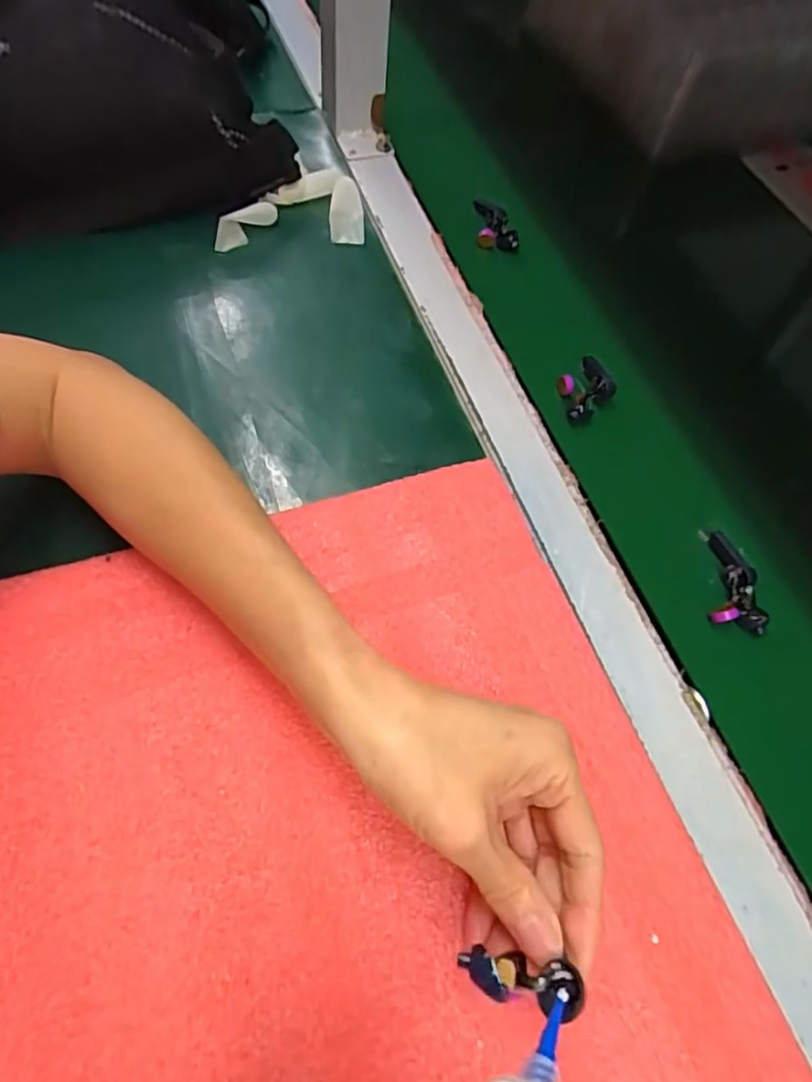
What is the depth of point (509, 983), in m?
0.191
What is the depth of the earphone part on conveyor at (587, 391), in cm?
37.5
